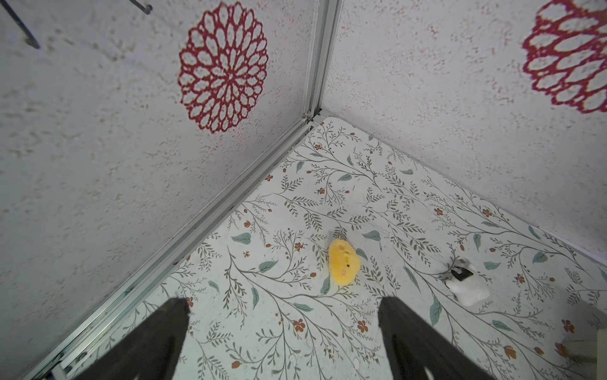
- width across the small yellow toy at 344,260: 4.8 cm
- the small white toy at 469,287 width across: 4.6 cm
